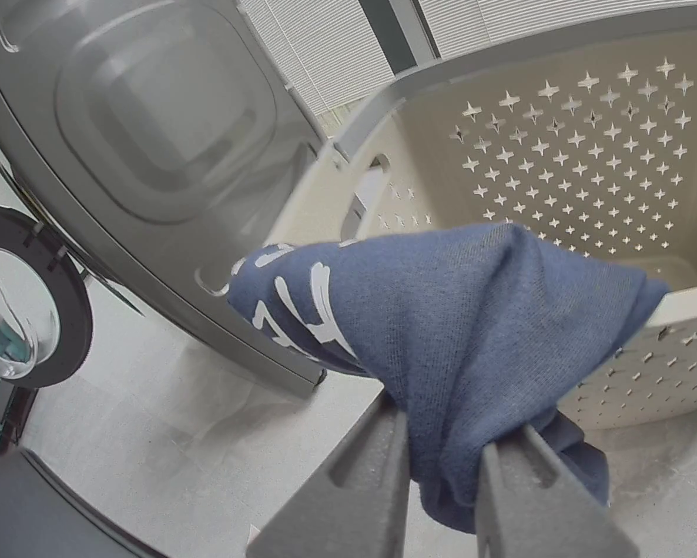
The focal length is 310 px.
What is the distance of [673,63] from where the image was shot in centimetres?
12.1

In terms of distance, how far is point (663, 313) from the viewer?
72 millimetres

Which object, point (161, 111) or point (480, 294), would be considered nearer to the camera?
point (480, 294)

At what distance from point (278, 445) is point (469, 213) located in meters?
0.504

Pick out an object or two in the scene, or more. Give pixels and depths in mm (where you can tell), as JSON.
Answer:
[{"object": "basket", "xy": [622, 150], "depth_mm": 212}, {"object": "garment", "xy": [459, 316]}]

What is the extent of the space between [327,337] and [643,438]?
1.276 feet

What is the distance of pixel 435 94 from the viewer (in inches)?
9.94

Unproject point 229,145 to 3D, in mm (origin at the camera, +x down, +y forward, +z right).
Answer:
(-175, 401, -173)

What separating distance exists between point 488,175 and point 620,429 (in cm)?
34.2

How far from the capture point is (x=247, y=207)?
432 mm

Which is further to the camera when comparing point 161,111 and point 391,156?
point 161,111

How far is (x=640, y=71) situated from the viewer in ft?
0.478

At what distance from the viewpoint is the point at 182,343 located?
0.955 meters

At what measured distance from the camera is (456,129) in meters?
0.274

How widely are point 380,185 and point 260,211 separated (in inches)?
9.54

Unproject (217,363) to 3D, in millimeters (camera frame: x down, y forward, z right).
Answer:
(216, 784, -334)

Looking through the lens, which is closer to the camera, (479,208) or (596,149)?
(596,149)

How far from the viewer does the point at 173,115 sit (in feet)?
1.104
